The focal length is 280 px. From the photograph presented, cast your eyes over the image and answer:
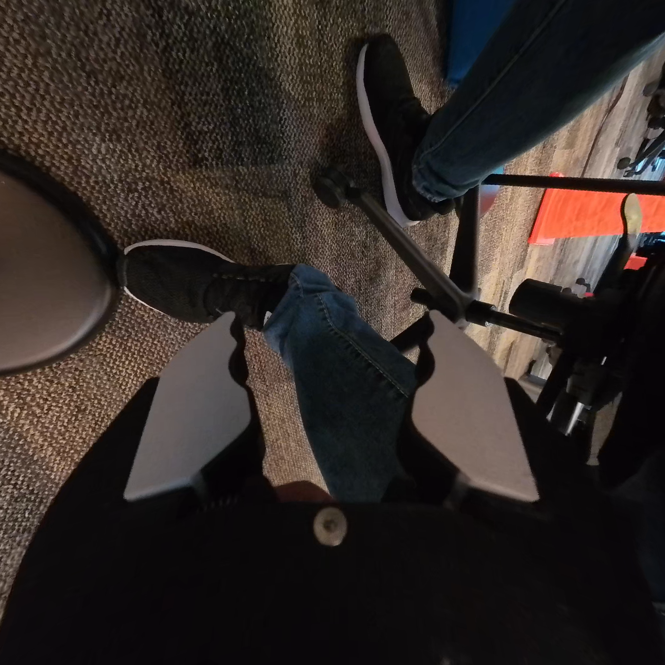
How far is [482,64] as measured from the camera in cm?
38.6

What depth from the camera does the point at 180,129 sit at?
1.188ft

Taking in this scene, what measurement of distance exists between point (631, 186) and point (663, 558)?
807 mm

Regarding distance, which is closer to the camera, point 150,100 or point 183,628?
point 183,628

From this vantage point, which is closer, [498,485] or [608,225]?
[498,485]

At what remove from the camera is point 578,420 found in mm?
349

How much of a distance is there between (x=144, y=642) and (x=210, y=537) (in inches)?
0.51

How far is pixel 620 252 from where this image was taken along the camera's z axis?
45.5 centimetres

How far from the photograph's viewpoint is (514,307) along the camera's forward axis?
0.489 meters

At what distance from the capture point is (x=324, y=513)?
0.051 metres

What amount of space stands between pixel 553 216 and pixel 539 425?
160.4 centimetres

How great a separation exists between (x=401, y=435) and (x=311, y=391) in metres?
0.206

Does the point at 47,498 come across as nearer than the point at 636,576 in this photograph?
No

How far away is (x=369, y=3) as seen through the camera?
46.0 centimetres

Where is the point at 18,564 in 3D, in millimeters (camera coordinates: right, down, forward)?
(-459, 340, 409)

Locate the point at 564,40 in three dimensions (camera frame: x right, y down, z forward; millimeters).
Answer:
(259, -327, 312)

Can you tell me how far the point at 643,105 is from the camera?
1.868 metres
